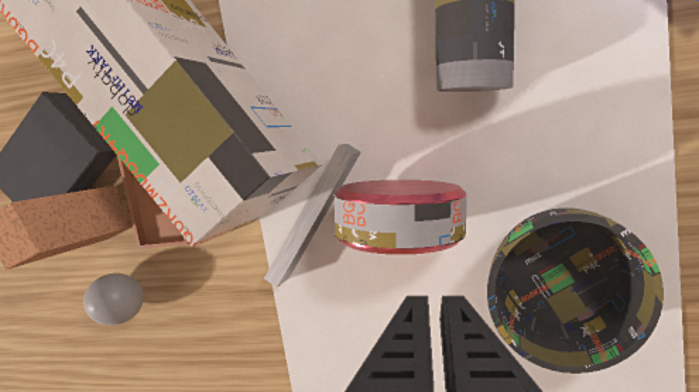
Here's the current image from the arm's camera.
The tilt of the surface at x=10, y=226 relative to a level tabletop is 0°.
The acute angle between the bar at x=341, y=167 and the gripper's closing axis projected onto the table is 59°.
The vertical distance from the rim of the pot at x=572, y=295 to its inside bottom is 0.052 meters.
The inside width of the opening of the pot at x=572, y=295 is 0.091 meters.
